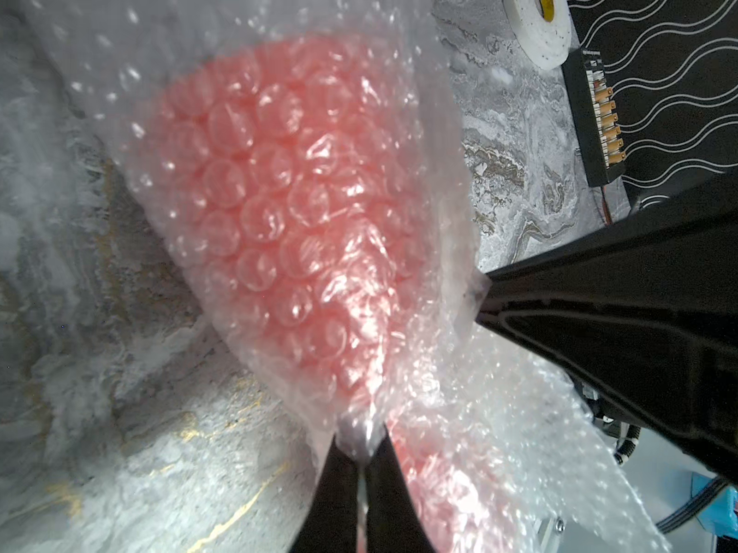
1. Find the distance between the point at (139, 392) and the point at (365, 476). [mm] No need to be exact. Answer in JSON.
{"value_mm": 99}
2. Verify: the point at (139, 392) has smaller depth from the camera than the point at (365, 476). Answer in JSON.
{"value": false}
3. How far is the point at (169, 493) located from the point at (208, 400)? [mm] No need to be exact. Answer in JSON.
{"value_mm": 34}
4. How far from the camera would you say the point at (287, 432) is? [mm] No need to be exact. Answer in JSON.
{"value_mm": 151}
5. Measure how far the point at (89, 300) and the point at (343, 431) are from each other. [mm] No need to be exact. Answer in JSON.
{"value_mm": 104}
